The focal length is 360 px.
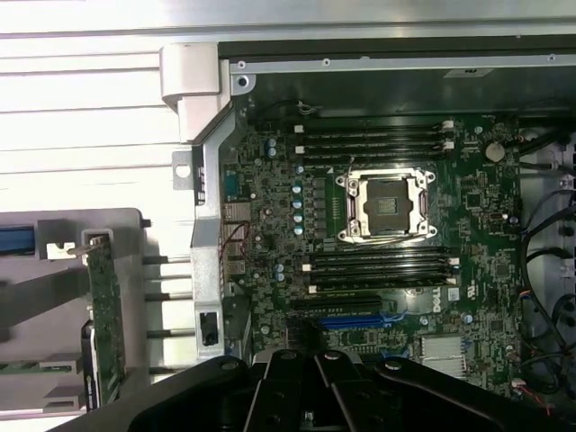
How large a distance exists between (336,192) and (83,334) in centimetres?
26.0

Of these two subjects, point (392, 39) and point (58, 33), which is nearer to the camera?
point (392, 39)

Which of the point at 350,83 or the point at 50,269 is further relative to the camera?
the point at 50,269

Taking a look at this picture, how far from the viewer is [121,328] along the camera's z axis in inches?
13.60

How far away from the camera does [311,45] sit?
0.206 m

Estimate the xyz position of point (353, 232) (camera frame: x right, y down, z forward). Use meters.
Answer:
(0.066, 0.013, 0.353)

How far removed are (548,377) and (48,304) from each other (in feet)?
1.618

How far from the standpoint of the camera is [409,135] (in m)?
0.354

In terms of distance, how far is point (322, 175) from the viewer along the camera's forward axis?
1.165 ft

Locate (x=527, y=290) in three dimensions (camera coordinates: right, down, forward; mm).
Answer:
(246, 72, 358)

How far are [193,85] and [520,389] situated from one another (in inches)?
16.81

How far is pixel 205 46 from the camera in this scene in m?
0.202

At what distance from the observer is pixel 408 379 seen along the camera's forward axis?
9.4 cm

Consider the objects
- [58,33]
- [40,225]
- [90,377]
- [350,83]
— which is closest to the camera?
[350,83]

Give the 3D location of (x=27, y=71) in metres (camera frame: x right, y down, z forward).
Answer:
(-0.266, -0.152, 0.359)

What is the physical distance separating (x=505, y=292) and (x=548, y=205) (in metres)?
0.102

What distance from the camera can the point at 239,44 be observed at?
20.3cm

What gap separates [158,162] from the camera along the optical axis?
0.367 metres

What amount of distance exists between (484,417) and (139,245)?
35.0 cm

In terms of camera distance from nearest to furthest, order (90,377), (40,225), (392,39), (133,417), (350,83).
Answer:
(133,417) → (392,39) → (350,83) → (90,377) → (40,225)

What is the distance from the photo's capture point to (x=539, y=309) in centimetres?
35.0

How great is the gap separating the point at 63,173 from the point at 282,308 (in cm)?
26.6
